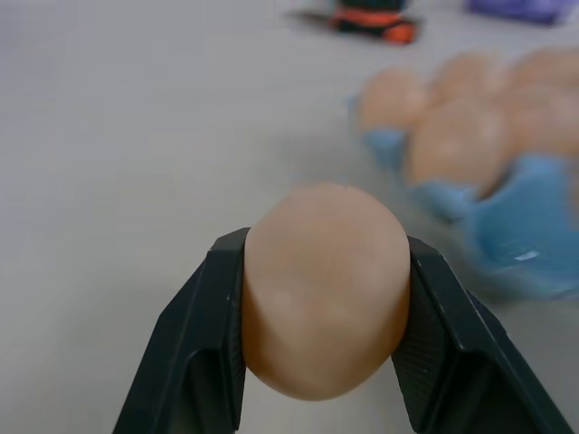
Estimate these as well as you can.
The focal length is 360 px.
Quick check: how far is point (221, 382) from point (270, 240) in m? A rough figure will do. 0.03m.
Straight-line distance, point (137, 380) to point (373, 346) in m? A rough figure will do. 0.04m.
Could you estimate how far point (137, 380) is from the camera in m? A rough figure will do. 0.06m.
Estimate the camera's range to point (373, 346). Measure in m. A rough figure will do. 0.07m.
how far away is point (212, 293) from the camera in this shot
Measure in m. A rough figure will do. 0.07m.
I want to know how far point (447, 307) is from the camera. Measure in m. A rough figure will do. 0.06m.
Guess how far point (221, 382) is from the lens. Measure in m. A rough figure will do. 0.06m.
